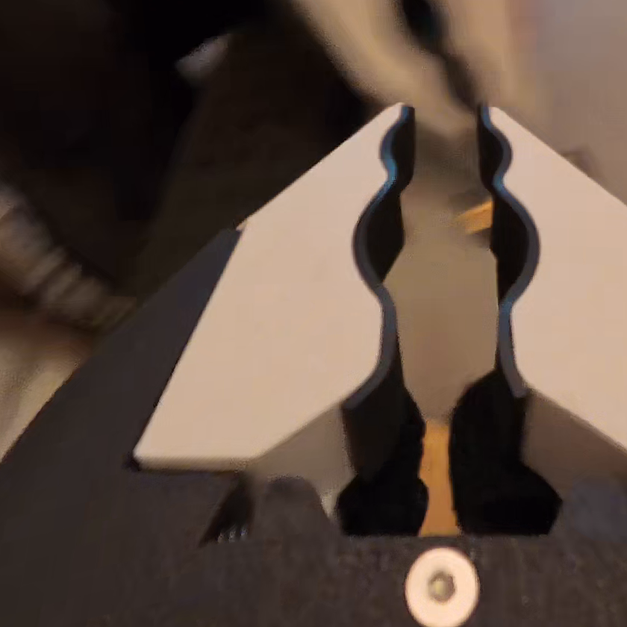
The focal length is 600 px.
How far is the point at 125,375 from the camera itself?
3.25 inches

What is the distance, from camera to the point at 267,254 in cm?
9.4

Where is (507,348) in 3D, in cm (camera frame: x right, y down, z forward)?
(2.5, 0.4, 7.4)

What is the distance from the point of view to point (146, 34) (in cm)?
35.8

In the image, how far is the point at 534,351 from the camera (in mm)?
73

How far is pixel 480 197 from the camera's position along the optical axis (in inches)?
8.99

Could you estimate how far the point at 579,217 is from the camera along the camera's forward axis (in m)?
0.089

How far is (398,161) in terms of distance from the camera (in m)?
0.117

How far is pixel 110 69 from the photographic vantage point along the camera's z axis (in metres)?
0.326

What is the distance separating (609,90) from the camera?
0.210 m
